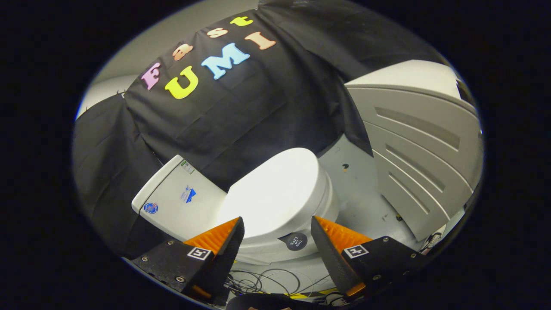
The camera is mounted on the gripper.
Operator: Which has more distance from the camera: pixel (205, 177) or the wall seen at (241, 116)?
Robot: The wall seen at (241, 116).
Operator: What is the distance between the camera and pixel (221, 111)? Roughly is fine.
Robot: About 951 mm from the camera.
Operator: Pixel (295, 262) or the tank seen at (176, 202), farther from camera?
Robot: Pixel (295, 262) is further away.
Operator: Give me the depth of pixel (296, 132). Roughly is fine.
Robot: Estimated at 1076 mm.
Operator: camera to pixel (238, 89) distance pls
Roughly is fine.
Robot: I'd say 903 mm.
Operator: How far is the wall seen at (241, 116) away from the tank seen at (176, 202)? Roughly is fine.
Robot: That's roughly 825 mm.
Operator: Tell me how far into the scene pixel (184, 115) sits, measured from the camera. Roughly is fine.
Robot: I'd estimate 919 mm.
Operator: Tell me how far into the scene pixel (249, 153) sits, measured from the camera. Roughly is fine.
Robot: I'd estimate 1088 mm.
